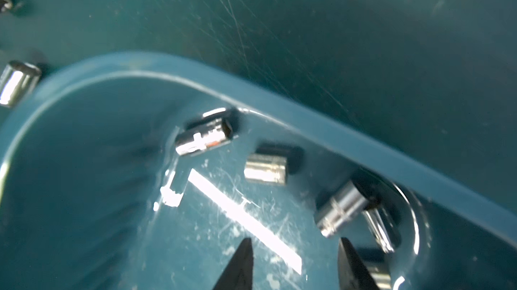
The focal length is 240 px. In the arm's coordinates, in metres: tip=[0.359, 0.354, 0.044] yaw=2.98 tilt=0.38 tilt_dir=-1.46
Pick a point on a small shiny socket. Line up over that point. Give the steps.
Small shiny socket: pixel (19, 80)
Going straight down, the gripper lands at: (295, 226)
Gap right in the image ≈ -0.142 m
Gap up in the image ≈ 0.068 m
Image right, in the arm's axes = (cos(yaw), sin(yaw)) = (cos(2.98), sin(2.98)) = (-0.987, 0.161)
Image up, in the arm's axes = (-sin(yaw), cos(yaw)) = (-0.161, -0.987)
Move = gap right × image right + gap up × image up = -0.142 × (-0.987, 0.161) + 0.068 × (-0.161, -0.987) = (0.129, -0.090) m
Goal = tip + move = (0.359, 0.354) + (0.129, -0.090) = (0.488, 0.264) m
Length of the move = √(0.129² + (-0.090)²) = 0.157 m
Already lined up (within 0.02 m)? 0.157 ≥ 0.02, so no
